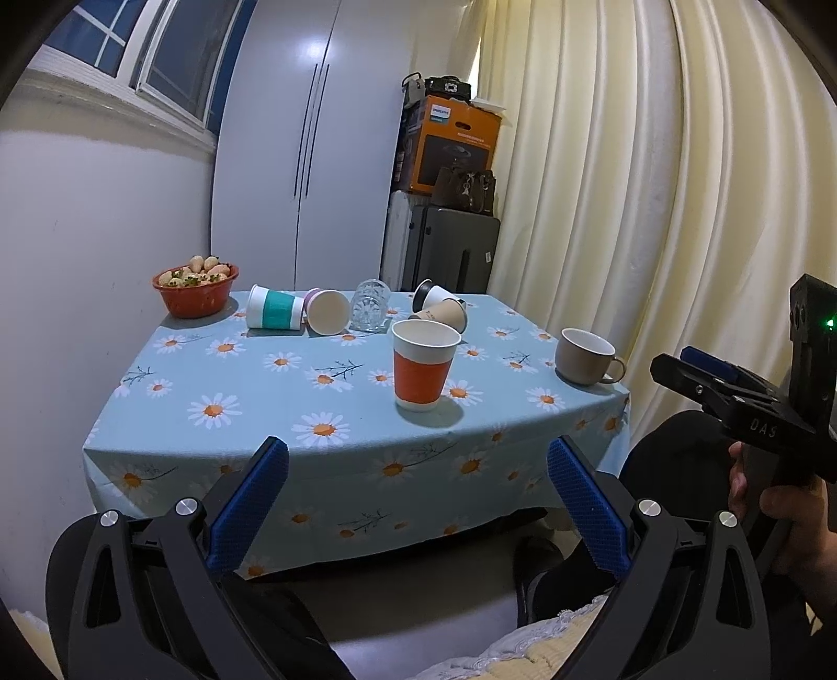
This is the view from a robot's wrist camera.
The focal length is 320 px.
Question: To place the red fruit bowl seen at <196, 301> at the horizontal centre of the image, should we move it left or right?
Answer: right

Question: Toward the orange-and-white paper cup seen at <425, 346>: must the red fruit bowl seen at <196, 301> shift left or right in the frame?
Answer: right

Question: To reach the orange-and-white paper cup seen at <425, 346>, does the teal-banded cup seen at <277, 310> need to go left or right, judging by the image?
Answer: right

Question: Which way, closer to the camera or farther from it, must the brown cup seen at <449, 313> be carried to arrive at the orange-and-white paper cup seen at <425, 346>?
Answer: closer

